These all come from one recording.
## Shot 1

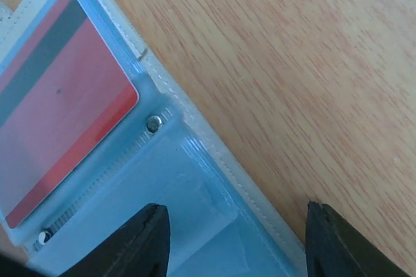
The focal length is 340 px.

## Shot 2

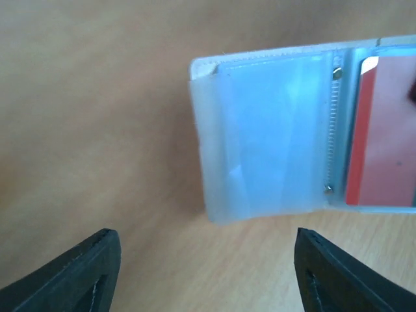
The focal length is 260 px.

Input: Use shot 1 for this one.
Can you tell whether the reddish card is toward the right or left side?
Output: Left.
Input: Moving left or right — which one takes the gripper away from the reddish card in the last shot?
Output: Left.
